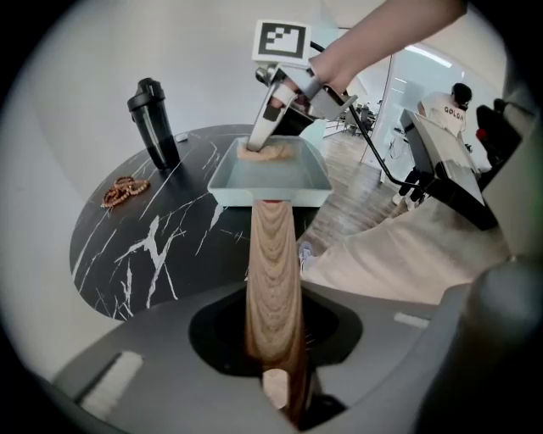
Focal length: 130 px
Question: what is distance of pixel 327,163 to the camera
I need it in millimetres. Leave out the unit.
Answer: 1767

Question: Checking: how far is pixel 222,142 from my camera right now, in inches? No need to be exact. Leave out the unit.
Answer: 14

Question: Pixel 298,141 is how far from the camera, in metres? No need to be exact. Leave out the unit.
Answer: 0.24

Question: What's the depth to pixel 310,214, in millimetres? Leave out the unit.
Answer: 169

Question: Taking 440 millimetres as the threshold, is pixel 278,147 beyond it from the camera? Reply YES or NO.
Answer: NO.

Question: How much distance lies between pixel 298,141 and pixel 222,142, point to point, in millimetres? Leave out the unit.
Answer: 250

